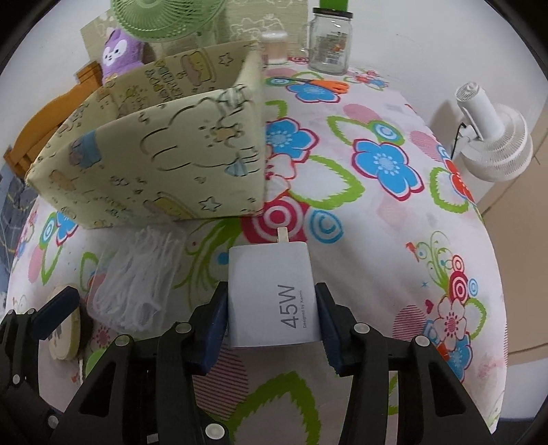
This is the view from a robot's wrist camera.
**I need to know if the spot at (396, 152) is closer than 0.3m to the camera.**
yes

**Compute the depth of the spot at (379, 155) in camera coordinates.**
0.19m

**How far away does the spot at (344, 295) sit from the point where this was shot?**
0.13m

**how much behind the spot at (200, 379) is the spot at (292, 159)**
0.08m

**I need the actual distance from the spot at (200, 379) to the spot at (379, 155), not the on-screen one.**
0.25m

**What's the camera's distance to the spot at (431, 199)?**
0.16m

